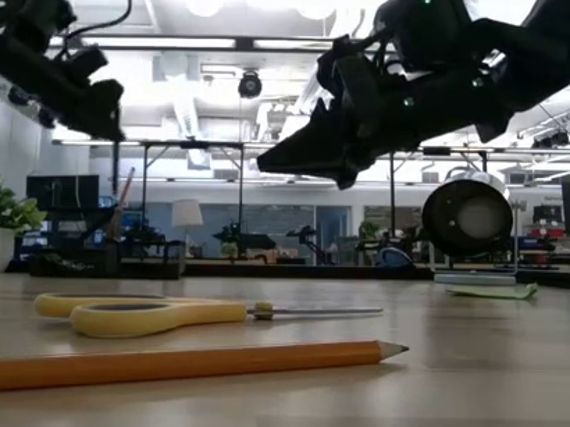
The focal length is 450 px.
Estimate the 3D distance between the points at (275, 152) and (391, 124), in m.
0.102
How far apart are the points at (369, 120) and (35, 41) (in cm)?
46.3
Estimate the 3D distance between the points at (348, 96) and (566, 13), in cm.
22.3
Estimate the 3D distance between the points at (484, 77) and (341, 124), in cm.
12.8
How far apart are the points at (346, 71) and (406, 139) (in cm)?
10.4
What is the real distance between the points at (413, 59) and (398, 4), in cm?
5.0
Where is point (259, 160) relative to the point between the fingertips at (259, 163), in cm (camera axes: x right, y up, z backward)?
0.0, 0.2, 0.4
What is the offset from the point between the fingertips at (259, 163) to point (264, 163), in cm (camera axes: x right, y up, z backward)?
0.5, -0.1, 0.7
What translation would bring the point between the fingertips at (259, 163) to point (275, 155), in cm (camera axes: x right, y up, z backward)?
1.4, 0.7, 1.1
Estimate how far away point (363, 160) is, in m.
0.427
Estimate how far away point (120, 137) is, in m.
0.681
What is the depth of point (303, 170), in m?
0.423
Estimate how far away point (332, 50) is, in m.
0.415
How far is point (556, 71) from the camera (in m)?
0.365
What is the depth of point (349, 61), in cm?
33.6
